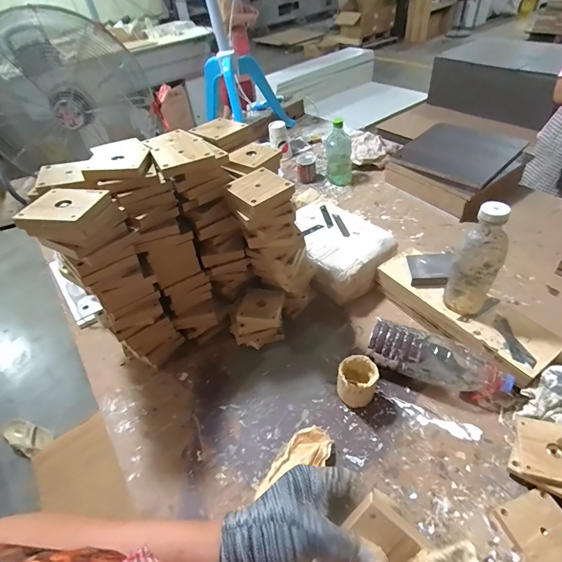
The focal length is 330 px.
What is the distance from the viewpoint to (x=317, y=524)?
276 millimetres

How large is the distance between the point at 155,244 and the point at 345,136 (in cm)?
75.1

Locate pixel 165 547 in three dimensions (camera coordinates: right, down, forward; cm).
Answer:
(-9.4, 21.9, 27.4)

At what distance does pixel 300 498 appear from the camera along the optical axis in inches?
11.27

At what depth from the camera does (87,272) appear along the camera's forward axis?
1.503 feet

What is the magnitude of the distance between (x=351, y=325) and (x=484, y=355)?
0.820 ft

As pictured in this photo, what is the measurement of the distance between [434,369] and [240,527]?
1.383ft

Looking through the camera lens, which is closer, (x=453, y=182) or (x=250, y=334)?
(x=250, y=334)

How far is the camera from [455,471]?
1.690 feet

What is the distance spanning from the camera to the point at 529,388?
55.1 centimetres

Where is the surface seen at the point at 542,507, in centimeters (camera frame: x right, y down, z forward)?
(36.4, 31.5, 46.4)

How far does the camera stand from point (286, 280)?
25.73 inches

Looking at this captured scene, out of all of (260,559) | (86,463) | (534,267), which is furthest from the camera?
(86,463)

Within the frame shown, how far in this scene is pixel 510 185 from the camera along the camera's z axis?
92.6 centimetres

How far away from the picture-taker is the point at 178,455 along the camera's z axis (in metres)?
0.541

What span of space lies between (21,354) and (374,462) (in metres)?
1.861

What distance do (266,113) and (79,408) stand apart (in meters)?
1.684

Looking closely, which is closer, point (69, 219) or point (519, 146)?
point (69, 219)

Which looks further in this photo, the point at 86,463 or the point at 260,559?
the point at 86,463

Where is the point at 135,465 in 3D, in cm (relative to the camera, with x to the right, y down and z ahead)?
(-23.0, 29.1, 52.8)

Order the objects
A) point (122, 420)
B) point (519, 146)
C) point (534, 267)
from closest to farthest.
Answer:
point (122, 420) < point (534, 267) < point (519, 146)

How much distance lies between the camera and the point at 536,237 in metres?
0.840

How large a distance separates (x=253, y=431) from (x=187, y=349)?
22.6 cm
